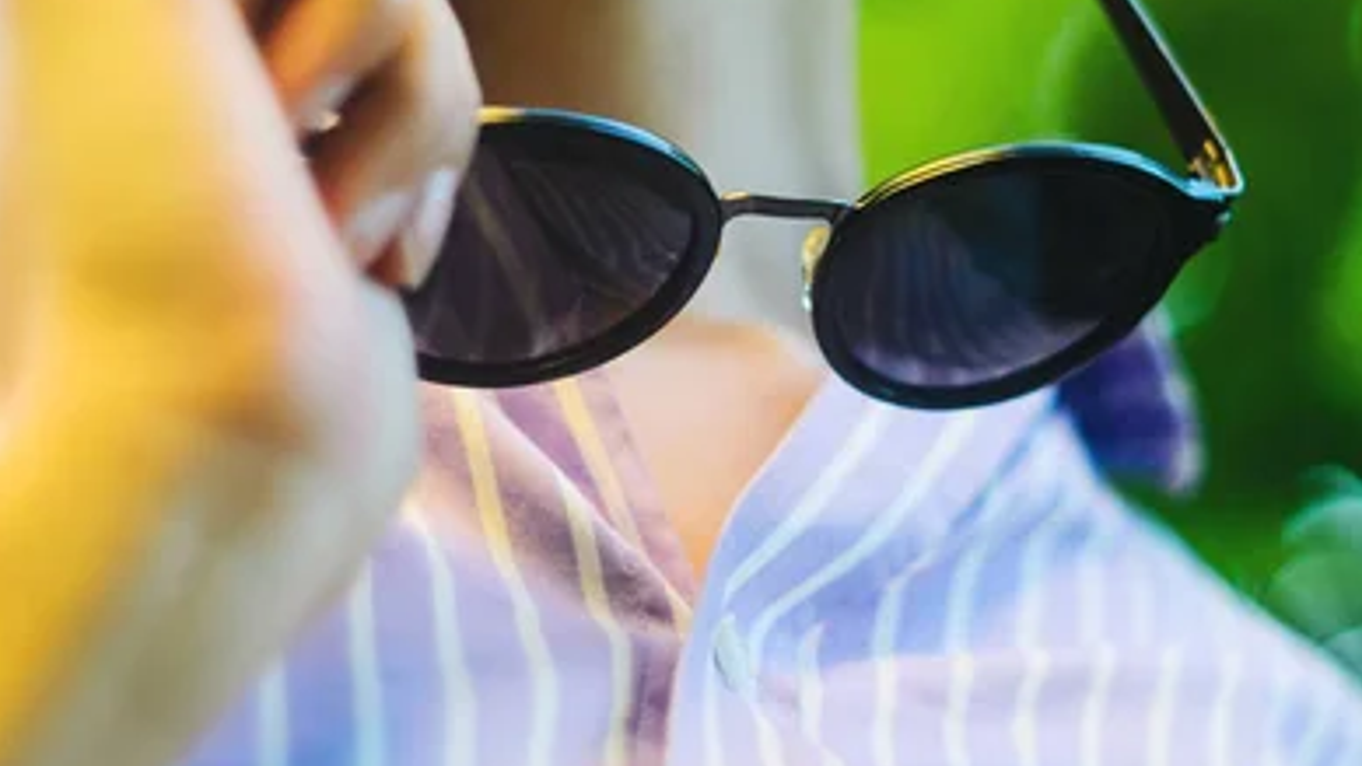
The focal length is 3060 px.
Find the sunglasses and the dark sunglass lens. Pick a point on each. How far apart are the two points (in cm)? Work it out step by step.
Sunglasses: pixel (880, 257), depth ≈ 41.8 cm
Dark sunglass lens: pixel (996, 271), depth ≈ 43.0 cm
Difference across the image ≈ 1.7 cm
Depth difference = 43.0 − 41.8 = 1.2 cm
Straight-line distance = √(difference across the image² + depth difference²) = √(1.7² + 1.2²) = 2.1 cm
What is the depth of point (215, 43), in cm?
30.9
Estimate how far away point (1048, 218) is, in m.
0.43
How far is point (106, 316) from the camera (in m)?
0.30
